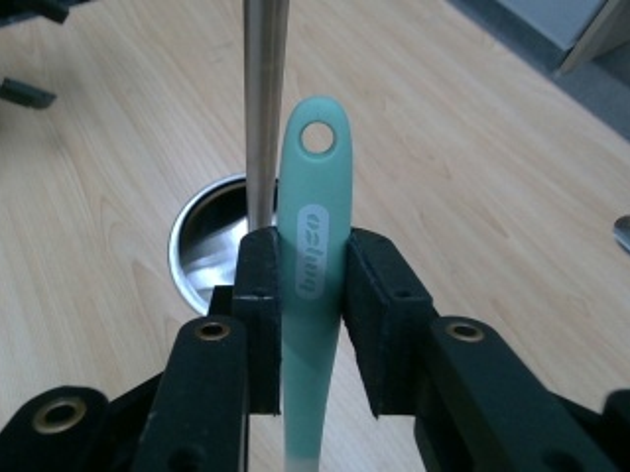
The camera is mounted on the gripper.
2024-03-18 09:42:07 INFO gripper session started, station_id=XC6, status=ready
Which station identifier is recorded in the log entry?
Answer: The recorded station identifier is XC6.
Depth to the spot at (x=266, y=109), please.
Answer: 210 mm
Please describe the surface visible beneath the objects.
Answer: It is a light-coloured surface with a wood-grain appearance.
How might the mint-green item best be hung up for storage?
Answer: It may be hung on a hook by the hole at the end of its handle.
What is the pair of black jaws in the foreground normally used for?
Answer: Gripping and holding objects.
